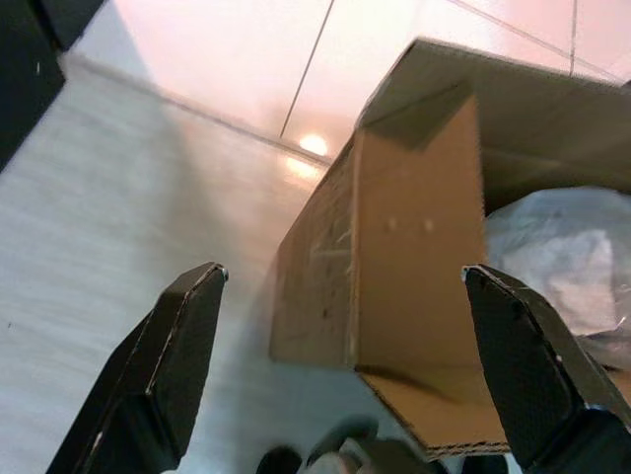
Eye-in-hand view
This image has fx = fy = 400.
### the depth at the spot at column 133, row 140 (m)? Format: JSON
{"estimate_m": 0.621}

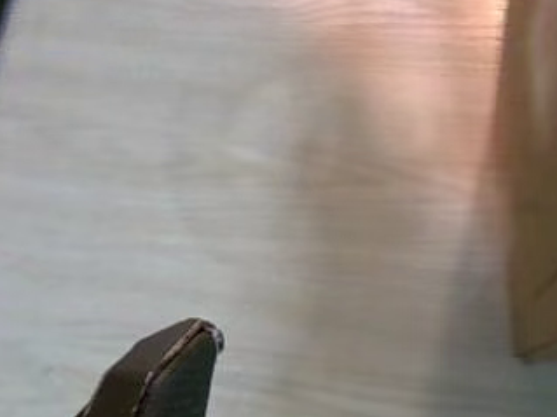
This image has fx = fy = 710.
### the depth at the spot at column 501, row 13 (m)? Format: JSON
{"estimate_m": 0.525}

